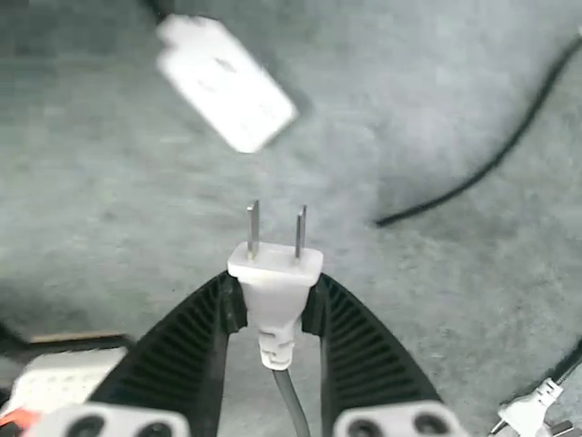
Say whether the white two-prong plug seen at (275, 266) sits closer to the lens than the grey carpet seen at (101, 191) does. Yes.
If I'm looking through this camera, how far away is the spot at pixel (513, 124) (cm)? 19.9
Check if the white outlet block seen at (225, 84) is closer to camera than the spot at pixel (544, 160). Yes.
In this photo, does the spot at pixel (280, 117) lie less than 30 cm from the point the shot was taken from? Yes.
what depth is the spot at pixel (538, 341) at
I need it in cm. 25.2
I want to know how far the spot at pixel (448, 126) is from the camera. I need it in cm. 19.8
